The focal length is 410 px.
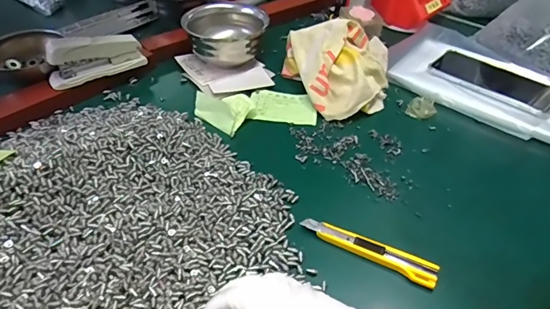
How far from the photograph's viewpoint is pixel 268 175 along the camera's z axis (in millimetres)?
454

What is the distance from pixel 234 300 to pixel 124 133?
26.3cm

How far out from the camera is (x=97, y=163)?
0.424m

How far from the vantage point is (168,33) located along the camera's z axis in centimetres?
72.1

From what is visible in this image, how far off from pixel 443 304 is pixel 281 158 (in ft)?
0.745

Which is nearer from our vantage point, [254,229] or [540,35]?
[254,229]

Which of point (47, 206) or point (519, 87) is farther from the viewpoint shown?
point (519, 87)

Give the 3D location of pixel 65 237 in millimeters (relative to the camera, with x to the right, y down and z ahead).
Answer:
(-197, 78, 381)

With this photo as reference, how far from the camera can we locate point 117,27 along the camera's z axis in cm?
70.5

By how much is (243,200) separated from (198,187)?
0.051 meters

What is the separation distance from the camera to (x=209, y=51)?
0.577 meters

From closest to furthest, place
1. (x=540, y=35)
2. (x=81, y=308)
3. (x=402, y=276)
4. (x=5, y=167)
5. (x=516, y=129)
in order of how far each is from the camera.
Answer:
1. (x=81, y=308)
2. (x=402, y=276)
3. (x=5, y=167)
4. (x=516, y=129)
5. (x=540, y=35)

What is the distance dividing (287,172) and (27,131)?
12.51 inches

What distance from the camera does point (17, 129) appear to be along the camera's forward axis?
50.3cm

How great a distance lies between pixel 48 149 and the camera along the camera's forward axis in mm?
426

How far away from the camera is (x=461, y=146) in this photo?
0.498 metres

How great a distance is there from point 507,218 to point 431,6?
454 mm

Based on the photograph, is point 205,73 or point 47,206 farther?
point 205,73

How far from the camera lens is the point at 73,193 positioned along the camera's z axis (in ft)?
1.329

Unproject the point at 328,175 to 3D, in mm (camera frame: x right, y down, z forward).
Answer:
(61, 23, 461)

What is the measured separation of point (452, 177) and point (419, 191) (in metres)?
0.048

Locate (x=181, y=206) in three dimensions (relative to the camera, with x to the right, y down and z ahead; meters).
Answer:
(-0.094, 0.053, 0.411)

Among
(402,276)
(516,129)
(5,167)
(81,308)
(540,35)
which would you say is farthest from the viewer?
(540,35)
